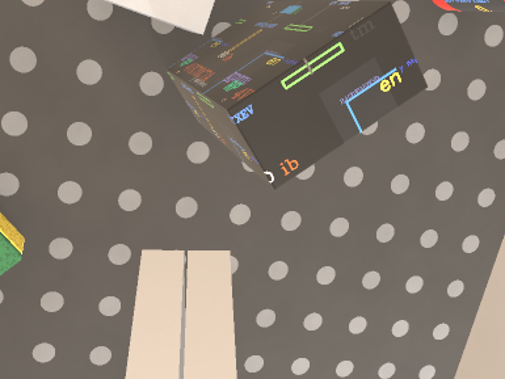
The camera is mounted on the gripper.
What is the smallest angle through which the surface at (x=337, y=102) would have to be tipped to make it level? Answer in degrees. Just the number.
0
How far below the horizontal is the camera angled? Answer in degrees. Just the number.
65
